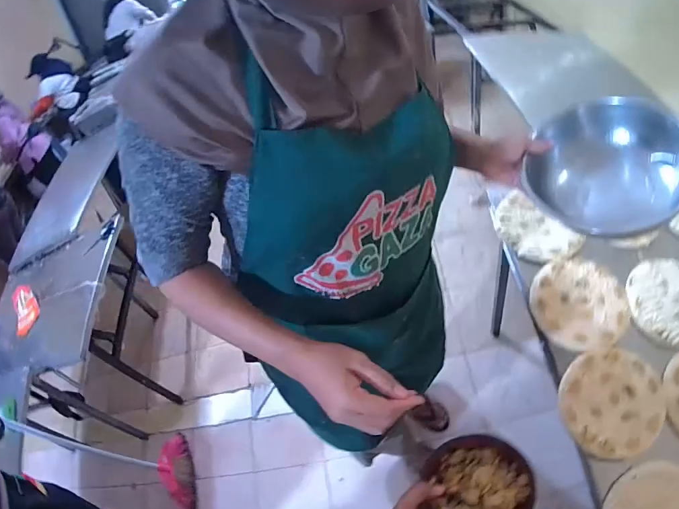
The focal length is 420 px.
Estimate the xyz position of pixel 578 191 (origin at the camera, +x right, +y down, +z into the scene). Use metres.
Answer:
(0.345, -0.106, 0.537)

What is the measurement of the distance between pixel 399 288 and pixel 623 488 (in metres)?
0.478

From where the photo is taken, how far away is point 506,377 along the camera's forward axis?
1.337 metres

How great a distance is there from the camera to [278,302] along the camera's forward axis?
1.774ft

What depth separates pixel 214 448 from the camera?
147.1 cm

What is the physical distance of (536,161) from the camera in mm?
547

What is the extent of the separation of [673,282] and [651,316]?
0.111m

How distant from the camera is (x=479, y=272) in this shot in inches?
65.16

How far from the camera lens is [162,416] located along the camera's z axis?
161.0 cm

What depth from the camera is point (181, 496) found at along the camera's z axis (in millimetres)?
1360

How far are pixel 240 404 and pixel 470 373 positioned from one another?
2.979 feet

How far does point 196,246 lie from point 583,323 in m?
0.639

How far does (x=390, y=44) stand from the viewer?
0.422 m

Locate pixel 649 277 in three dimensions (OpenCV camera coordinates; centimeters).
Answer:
(60.8, 2.5, 65.6)

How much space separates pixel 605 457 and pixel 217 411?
4.780 feet

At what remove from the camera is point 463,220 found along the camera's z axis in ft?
6.040

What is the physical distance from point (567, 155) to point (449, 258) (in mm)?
1233

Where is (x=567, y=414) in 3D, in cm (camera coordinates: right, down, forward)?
(36.2, 25.5, 55.6)
